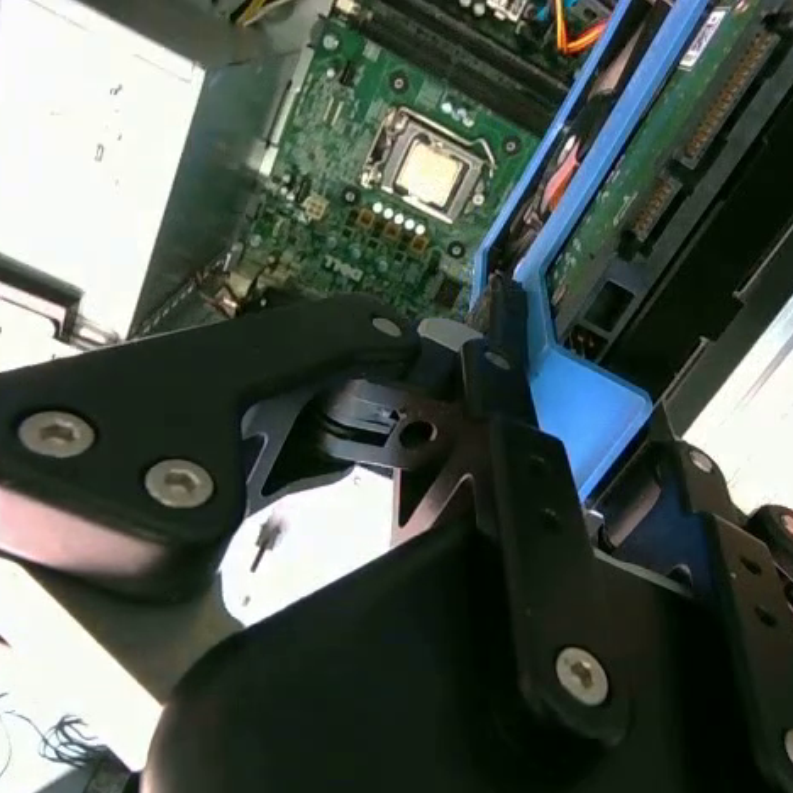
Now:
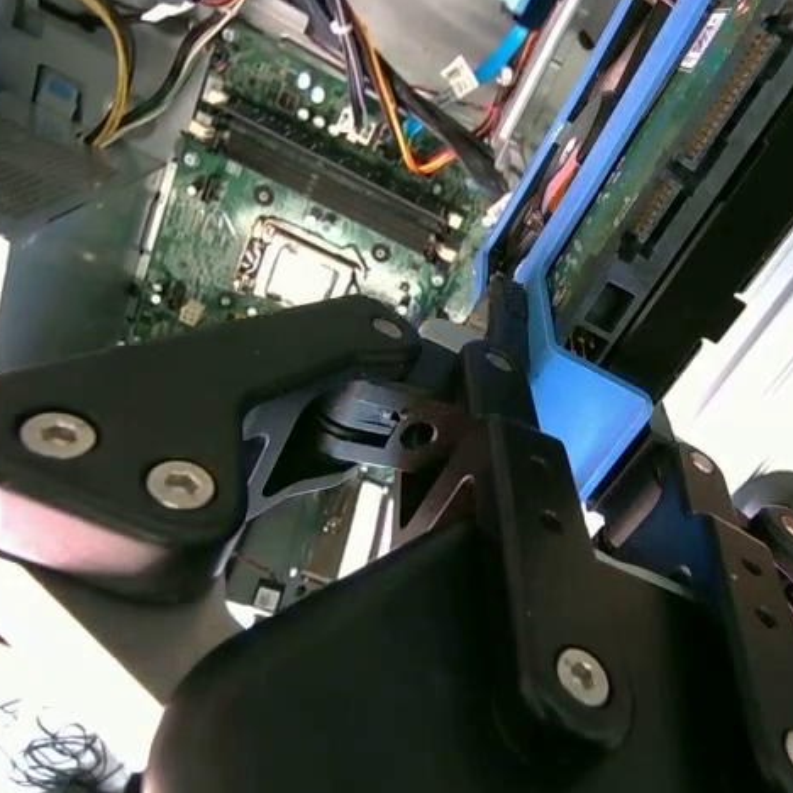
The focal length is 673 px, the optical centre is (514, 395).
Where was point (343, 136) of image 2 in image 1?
[490, 13]
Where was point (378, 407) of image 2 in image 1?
moved
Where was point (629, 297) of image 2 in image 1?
moved
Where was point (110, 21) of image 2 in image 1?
out of view
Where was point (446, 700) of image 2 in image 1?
on the gripper
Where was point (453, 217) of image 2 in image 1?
hidden
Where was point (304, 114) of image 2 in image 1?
out of view
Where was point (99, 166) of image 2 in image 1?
[249, 38]
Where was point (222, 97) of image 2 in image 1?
out of view
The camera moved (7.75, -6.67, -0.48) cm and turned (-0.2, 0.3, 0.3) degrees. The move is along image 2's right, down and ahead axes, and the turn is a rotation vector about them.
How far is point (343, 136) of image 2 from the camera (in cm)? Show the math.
In image 1: (490, 13)
Lens distortion: small
Corrected for the turn = (490, 13) rotated by (0.2, -0.3, -0.3) degrees = (484, 10)
Disparity in x = 484 - 343 = 141 px
Pixels from centre = 484 - 514 = -30 px
Depth = (focal length × move right - pixels from centre × move ahead) / disparity = (673 × 7.75 - (-30) × (-0.48)) / 141 = (5215.75 - 14.4) / 141 = 5201.35 / 141 = 36.9 cm
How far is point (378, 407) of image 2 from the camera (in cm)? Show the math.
In image 1: it moved, so can't triangulate
Estimated depth ≈ 10.3 cm
